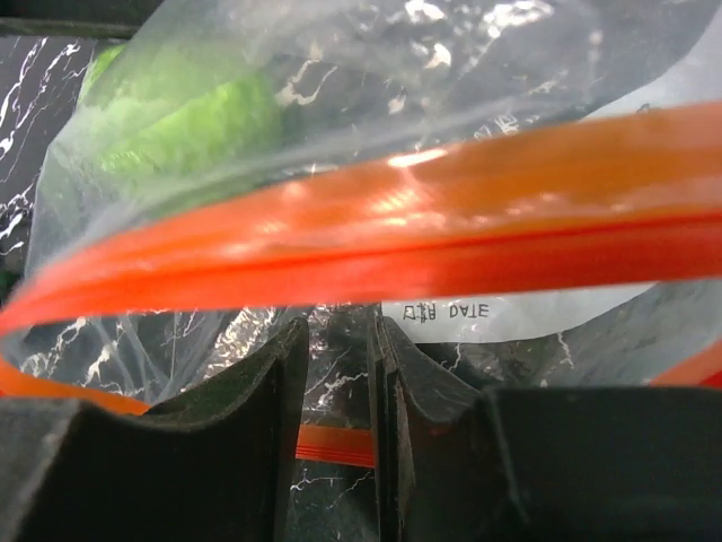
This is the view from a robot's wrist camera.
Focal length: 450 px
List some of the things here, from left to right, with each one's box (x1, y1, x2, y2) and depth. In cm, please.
- green object: [0, 270, 21, 305], 31.4 cm
- clear plastic zip bag: [5, 0, 670, 402], 20.4 cm

